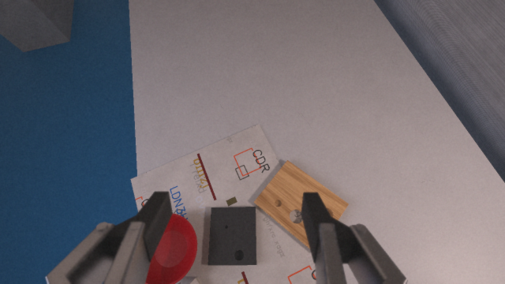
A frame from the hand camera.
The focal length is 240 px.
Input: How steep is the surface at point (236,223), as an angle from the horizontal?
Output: 0°
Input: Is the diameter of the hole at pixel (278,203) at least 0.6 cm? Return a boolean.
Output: True
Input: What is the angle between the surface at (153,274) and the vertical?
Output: 38°
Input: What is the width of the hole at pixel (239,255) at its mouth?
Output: 1.5 cm
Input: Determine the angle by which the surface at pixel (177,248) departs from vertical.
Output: 90°
